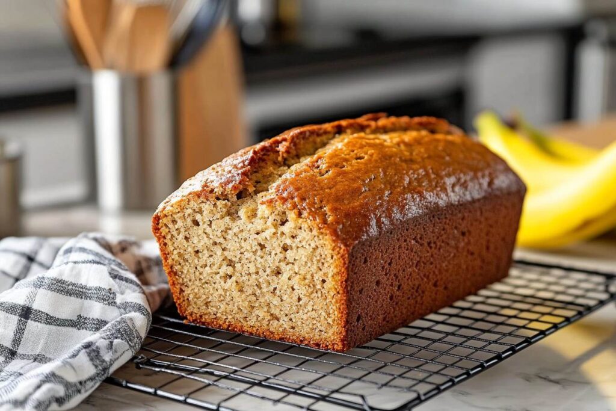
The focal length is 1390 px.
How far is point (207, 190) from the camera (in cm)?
110.1
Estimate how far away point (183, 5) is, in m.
1.61
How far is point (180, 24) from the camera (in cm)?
158.5
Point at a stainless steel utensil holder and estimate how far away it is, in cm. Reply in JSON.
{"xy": [134, 139], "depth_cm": 154.4}
